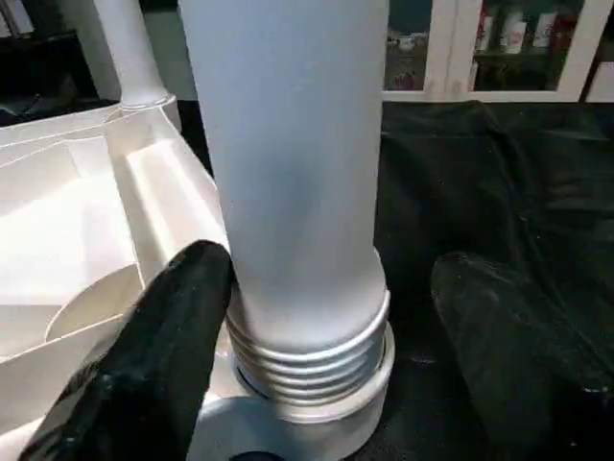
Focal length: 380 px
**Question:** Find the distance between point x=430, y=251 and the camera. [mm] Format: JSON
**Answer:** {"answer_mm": 229}

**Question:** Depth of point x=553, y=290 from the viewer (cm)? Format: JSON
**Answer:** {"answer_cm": 18.9}

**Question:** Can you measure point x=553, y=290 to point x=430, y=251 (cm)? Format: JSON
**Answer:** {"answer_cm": 6.7}

